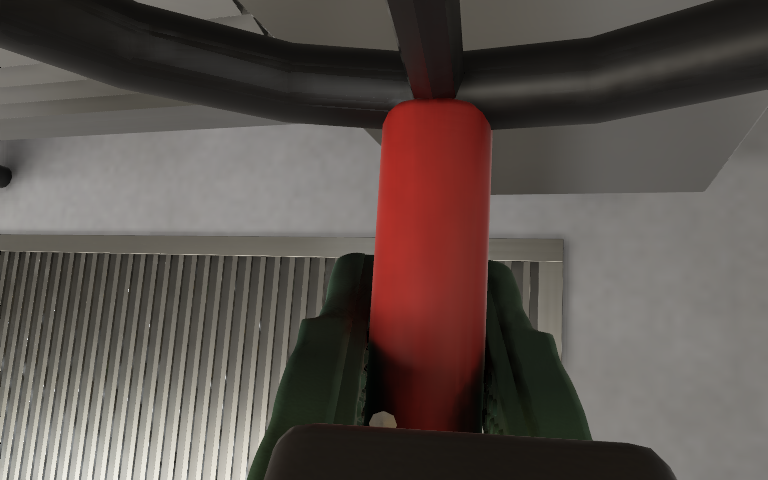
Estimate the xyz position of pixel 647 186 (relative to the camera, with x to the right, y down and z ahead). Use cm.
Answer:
(16.4, -3.3, 38.3)

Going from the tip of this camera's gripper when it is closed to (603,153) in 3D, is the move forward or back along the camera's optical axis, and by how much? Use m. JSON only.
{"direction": "forward", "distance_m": 0.157}

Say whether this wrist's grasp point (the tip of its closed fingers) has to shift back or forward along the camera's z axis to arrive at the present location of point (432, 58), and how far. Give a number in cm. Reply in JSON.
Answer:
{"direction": "back", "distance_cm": 6.1}

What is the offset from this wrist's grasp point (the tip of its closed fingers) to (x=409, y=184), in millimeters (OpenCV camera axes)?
(-5, -23, -46)

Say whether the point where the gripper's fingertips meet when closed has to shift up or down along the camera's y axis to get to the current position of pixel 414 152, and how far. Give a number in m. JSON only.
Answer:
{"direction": "up", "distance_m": 0.030}

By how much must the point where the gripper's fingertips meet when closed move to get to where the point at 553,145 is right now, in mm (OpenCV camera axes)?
(77, -61, 149)

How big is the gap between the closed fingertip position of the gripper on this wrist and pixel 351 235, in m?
0.423

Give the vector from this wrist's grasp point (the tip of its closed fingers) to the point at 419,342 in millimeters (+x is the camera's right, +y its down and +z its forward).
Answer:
(-4, 7, -53)

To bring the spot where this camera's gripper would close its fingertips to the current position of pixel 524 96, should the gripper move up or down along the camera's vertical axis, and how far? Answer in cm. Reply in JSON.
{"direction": "up", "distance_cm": 4.1}

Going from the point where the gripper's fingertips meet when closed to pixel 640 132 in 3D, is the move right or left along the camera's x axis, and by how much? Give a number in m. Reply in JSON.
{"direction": "right", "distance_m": 0.111}

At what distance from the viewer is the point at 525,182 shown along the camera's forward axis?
0.391 m

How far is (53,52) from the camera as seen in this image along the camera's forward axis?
0.356 feet

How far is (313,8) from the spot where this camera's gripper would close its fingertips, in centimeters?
9.8

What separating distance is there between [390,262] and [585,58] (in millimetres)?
54

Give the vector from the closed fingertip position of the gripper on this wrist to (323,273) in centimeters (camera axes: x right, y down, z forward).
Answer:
(-6.8, 2.0, 41.9)

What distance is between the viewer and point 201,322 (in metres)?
0.619

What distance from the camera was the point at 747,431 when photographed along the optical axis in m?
0.462

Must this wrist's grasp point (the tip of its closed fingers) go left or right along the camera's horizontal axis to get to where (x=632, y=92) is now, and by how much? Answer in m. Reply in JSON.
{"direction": "right", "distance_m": 0.035}

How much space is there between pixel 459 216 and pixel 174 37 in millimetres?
64

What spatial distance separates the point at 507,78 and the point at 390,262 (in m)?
0.043
